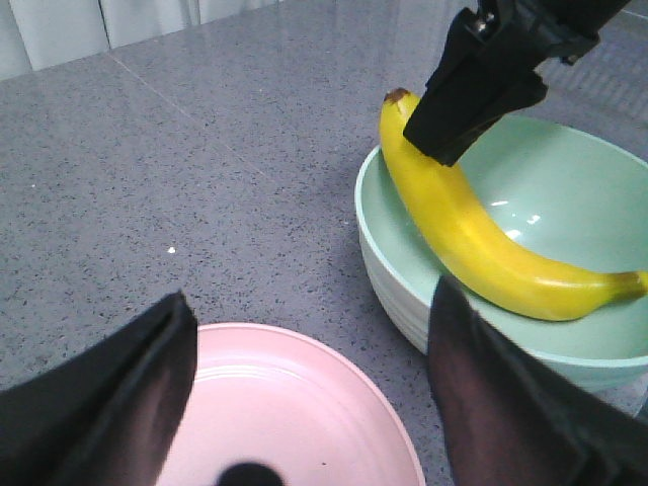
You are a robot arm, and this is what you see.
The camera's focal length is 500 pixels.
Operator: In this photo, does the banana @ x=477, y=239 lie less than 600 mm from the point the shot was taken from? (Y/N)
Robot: Y
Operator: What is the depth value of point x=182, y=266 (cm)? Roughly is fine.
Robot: I'd estimate 36 cm.
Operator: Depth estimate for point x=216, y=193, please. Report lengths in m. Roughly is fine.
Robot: That's 0.42 m.
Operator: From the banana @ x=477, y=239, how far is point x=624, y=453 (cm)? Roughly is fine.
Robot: The distance is about 25 cm.
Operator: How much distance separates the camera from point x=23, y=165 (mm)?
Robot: Its depth is about 437 mm.
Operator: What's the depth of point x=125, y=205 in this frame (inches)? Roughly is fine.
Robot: 16 in, roughly.
